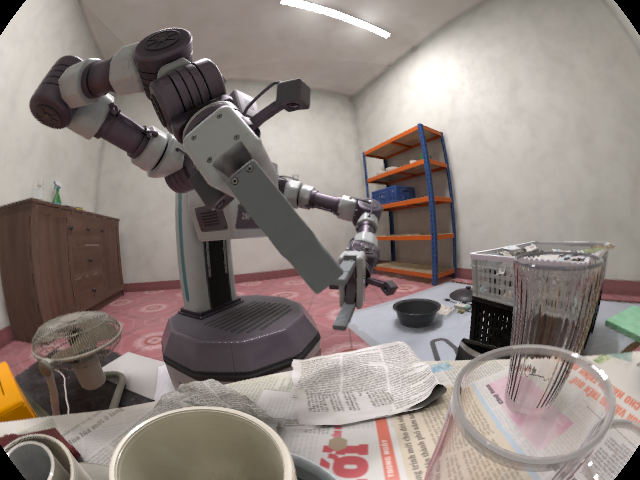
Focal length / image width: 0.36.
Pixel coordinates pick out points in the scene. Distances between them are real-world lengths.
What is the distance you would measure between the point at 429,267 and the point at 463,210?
63.8 centimetres

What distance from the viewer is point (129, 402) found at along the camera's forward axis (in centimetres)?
41.5

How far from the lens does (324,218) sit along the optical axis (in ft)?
9.500

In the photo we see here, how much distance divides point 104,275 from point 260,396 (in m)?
2.151

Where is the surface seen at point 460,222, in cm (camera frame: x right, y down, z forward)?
(127.4, -15.9, 180.4)

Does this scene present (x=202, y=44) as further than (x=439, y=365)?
Yes

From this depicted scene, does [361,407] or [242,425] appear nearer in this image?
[242,425]

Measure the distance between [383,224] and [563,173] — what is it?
2143 millimetres

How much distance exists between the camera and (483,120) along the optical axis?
1408 millimetres

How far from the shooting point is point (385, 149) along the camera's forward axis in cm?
235.0

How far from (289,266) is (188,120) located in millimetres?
2583

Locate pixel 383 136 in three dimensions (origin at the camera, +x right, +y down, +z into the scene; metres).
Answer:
(0.805, -1.312, 2.624)

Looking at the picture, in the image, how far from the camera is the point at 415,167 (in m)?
1.966

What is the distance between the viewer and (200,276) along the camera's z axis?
644 mm

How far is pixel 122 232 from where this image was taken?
6.115 ft

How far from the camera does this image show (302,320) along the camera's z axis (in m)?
0.651

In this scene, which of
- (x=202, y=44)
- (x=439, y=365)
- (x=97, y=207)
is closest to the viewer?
(x=439, y=365)

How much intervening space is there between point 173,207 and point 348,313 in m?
2.449

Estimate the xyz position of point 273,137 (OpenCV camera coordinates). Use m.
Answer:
(-0.577, -1.271, 2.606)

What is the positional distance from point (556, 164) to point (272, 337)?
197.3 cm

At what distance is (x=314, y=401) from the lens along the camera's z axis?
19.4 cm

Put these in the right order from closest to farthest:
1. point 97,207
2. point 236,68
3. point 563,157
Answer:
point 563,157 < point 97,207 < point 236,68
